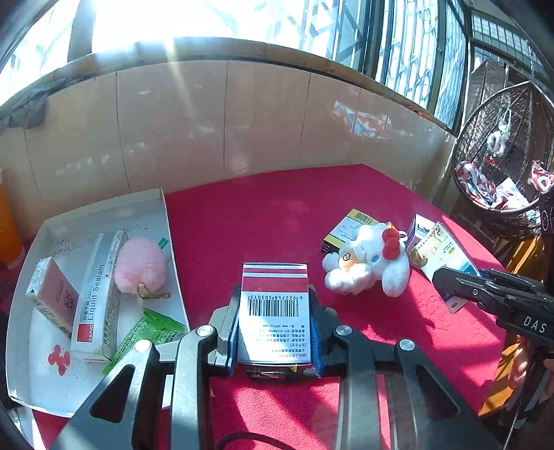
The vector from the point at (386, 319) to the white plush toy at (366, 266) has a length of 78 mm.
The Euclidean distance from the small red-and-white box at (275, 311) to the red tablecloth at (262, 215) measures 263 mm.
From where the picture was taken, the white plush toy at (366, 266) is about 201 mm away.
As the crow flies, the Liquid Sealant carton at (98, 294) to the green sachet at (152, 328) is 69 mm.
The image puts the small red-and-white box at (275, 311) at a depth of 91 mm.
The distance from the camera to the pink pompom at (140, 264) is 184 mm.
